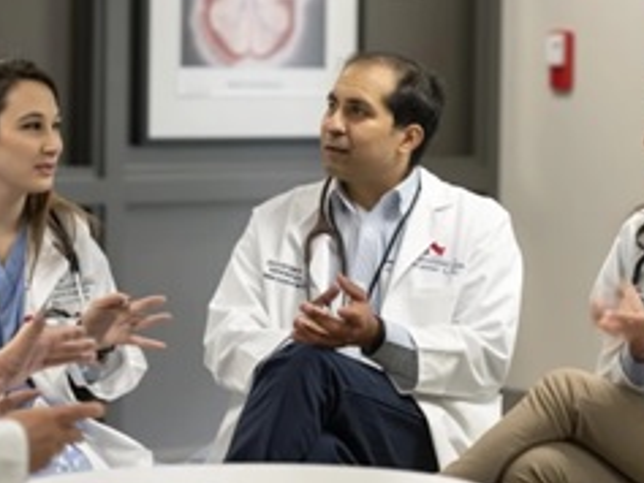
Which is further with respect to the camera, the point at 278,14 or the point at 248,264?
the point at 278,14

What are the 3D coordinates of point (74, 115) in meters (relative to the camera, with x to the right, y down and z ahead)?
(-0.68, -0.35, 6.69)

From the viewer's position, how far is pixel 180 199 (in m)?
6.85

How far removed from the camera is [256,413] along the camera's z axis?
4811 millimetres

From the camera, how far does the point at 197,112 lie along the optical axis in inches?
271

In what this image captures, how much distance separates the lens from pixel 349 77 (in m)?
5.31

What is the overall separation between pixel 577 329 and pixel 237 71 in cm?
134

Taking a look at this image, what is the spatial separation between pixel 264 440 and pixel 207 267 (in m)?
2.27

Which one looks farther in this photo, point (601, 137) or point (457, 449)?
point (601, 137)

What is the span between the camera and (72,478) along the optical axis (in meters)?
3.69

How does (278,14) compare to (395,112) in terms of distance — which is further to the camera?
(278,14)

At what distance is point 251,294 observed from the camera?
5.26 meters

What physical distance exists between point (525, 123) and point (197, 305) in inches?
49.3

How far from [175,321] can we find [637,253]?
2278 mm

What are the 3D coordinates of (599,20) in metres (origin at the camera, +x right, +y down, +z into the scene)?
(0.83, -0.66, 7.24)

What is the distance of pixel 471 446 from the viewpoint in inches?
192

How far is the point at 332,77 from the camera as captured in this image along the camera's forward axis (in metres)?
7.22

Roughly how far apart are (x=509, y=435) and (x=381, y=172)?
80cm

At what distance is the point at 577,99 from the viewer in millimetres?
7330

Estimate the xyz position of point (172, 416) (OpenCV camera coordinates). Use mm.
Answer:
(-426, 500, 6927)

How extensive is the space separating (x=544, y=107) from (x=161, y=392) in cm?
152
